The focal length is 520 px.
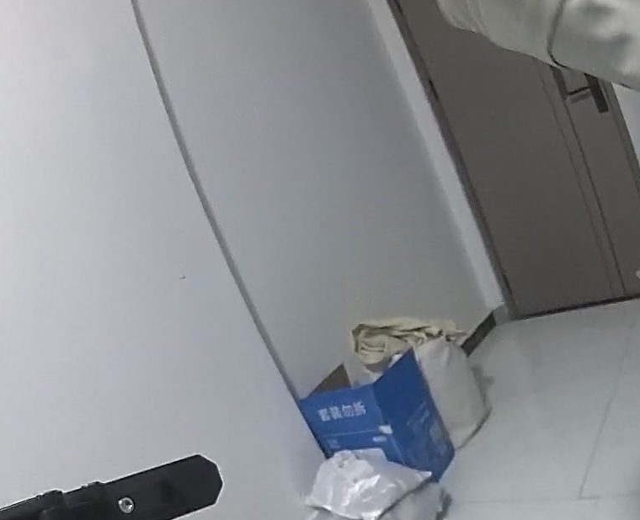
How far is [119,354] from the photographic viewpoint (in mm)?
1139

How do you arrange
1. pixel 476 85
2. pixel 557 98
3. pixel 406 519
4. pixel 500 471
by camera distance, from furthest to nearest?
pixel 476 85 → pixel 557 98 → pixel 500 471 → pixel 406 519

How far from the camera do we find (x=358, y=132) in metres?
2.089

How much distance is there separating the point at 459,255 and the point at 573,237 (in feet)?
1.798

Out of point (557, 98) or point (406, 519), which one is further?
point (557, 98)

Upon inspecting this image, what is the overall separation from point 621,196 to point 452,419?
1.300 metres

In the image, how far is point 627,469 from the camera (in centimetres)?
99.9

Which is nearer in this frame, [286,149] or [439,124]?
[286,149]

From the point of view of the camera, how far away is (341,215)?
186.4 cm

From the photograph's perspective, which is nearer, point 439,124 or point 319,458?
point 319,458

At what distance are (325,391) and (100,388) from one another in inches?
27.08

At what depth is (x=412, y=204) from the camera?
223.7 centimetres

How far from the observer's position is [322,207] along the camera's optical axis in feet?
5.913

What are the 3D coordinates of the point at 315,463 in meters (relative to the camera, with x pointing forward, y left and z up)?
(1.422, 0.028, -0.578)

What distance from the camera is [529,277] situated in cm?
238.6

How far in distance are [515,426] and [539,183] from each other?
4.058 ft

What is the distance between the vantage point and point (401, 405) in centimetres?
133.8

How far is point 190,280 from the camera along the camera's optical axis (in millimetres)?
1340

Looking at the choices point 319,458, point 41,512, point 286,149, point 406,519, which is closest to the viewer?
point 41,512

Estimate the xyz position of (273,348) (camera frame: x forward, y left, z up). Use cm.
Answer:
(147.2, 13.6, -24.6)

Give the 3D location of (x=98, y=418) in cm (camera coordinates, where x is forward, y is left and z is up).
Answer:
(105.3, 51.2, -30.8)

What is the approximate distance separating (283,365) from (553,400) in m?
0.871

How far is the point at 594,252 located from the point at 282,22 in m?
1.697
